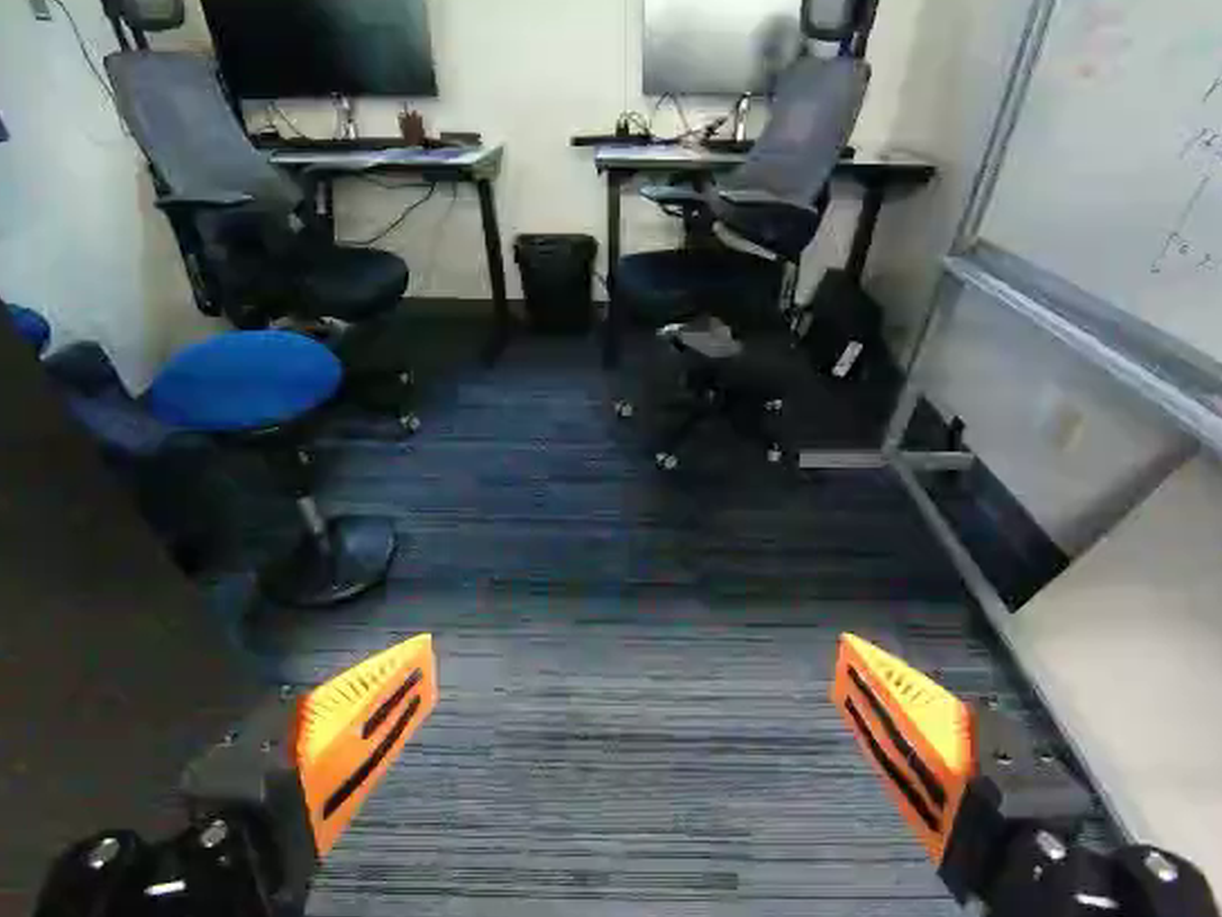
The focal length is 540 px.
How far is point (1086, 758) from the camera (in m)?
0.947
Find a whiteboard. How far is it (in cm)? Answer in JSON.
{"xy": [1157, 180], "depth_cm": 77.9}
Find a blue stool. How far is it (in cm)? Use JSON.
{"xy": [250, 387], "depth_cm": 96.2}
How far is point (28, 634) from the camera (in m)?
0.399
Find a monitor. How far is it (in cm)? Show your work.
Pixel: (299, 34)
Edge pixels: (213, 41), (426, 35)
Apparent size = √((426 - 213)² + (41 - 35)²) = 213 px
True size ≈ 78.0 cm
Depth = focal length × true size / apparent size = 540 × 78.0 / 213 = 197.7 cm
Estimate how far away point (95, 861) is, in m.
0.096
